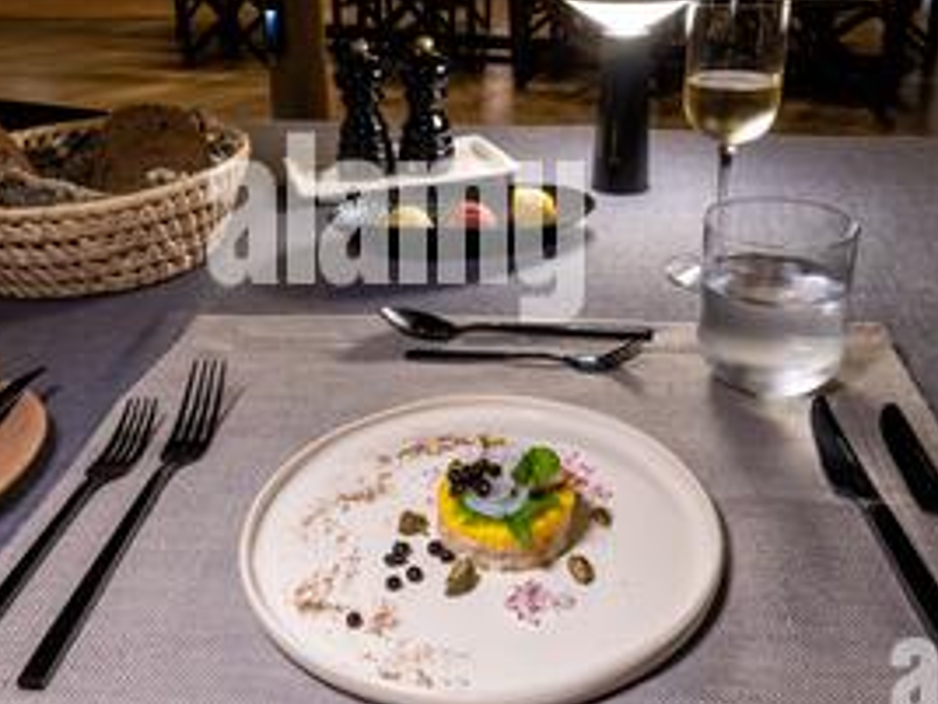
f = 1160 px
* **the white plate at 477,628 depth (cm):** 46.5
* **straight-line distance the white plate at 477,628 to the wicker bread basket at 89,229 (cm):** 44.4
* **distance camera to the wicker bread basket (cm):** 79.4
